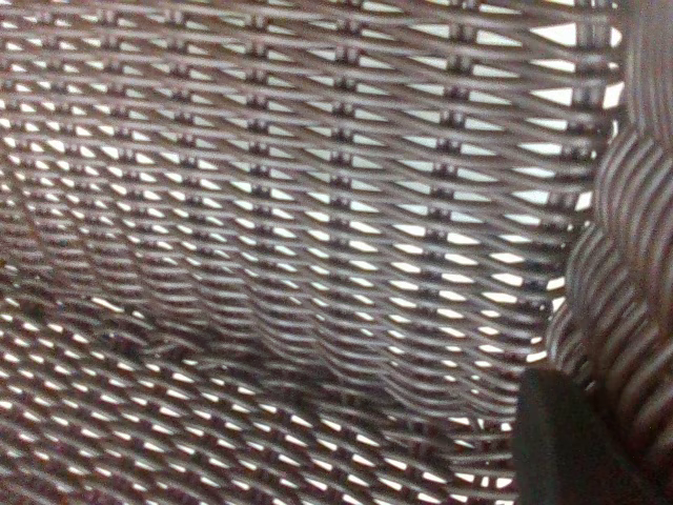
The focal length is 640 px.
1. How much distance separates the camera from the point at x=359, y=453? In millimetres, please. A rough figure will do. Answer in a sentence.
It's about 192 mm away.
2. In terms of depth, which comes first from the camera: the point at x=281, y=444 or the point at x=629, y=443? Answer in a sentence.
It's the point at x=629, y=443.
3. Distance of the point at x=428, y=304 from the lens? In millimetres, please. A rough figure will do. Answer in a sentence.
It's 176 mm away.
